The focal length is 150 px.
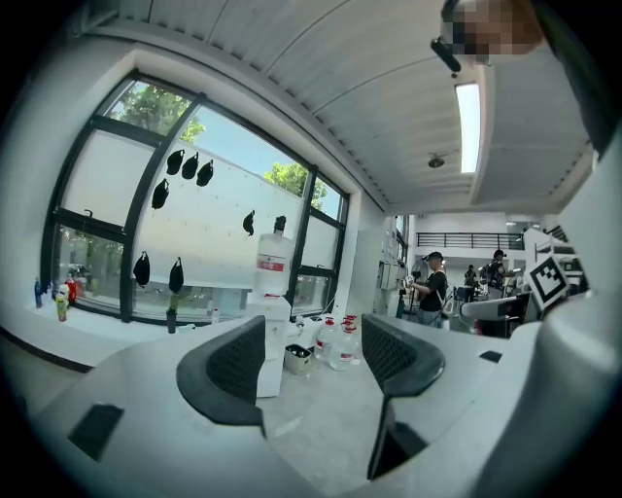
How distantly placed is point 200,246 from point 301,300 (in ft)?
4.86

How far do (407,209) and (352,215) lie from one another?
60.62 inches

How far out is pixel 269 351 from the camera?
922 mm

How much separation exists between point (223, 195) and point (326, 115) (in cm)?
150.5

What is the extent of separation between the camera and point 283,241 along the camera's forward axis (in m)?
1.03

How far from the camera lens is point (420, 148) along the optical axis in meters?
1.52

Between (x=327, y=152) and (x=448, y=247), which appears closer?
(x=327, y=152)

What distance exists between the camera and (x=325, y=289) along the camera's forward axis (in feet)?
8.09

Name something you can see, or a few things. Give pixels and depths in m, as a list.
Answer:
- dispenser (273, 320): 0.928 m

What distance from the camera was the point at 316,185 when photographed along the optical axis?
2183 mm

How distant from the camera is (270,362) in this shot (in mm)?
891

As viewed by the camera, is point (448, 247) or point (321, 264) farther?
point (448, 247)

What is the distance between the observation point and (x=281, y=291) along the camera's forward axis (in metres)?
1.02

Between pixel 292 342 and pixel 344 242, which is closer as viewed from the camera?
pixel 292 342

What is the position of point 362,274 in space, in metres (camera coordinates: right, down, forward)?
(0.741, 0.417, 2.188)

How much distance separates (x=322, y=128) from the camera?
61.62 inches

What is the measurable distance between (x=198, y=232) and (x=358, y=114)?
2.10 meters

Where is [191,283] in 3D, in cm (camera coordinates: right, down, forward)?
(-110.5, 32.4, 108.8)
